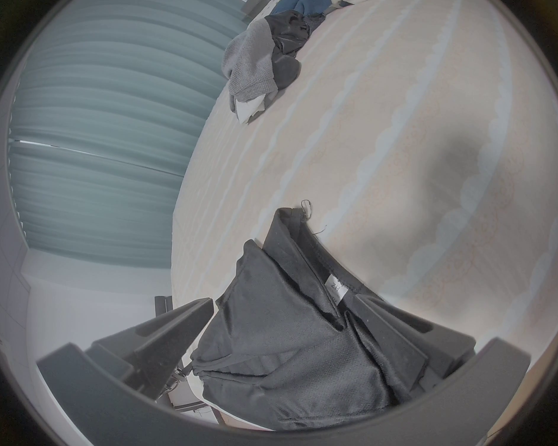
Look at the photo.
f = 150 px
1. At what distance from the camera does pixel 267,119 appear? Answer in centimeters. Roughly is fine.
24cm
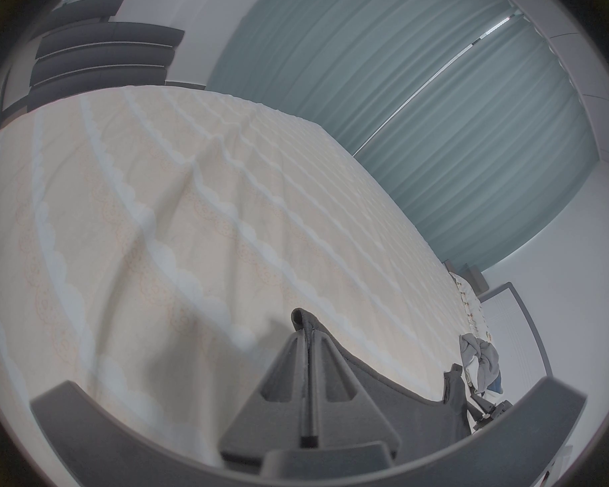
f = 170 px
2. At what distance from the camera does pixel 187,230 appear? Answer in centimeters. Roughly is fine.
13cm
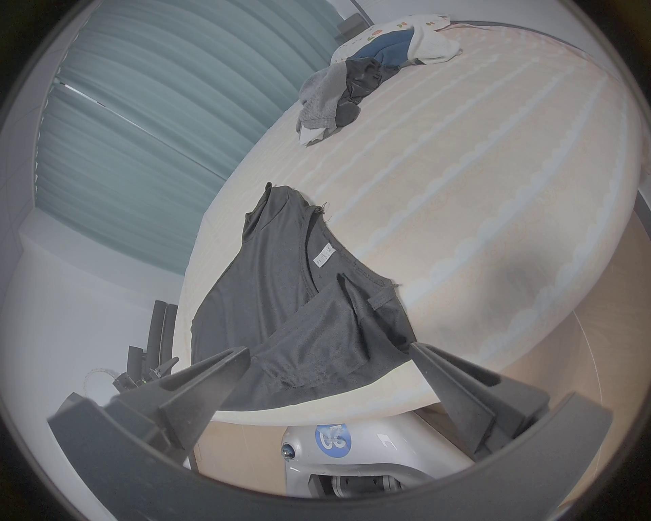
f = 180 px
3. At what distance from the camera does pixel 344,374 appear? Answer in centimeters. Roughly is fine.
15cm
